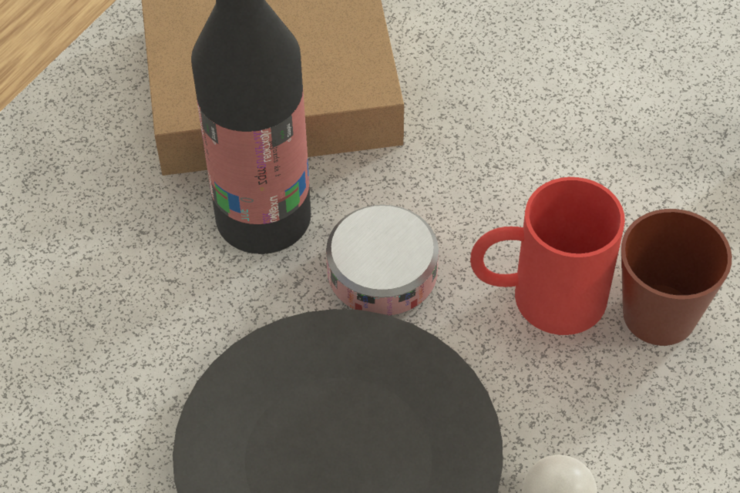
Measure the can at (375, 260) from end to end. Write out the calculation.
Physical span ≈ 8.3 cm
Endpoints: (327, 260), (438, 260)
Apparent span = 438 - 327 = 111 px
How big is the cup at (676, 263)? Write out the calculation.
Physical span ≈ 10.1 cm
Endpoints: (675, 208), (679, 342)
Apparent span = sqrt((679 - 675)^2 + (342 - 208)^2) = 134 px
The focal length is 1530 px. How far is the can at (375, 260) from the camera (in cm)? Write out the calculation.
Depth = focal length * physical span / apparent span = 1530 * 8.3 / 111 = 114.4 cm
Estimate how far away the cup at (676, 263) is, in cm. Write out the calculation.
Depth = focal length * physical span / apparent span = 1530 * 10.1 / 134 = 115.3 cm
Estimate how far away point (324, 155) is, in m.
1.25
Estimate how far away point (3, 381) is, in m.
1.13
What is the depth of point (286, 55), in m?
1.04
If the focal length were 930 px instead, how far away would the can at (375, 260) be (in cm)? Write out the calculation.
Depth = focal length * physical span / apparent span = 930 * 8.3 / 111 = 69.5 cm
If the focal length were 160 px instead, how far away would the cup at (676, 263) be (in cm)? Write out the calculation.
Depth = focal length * physical span / apparent span = 160 * 10.1 / 134 = 12.1 cm
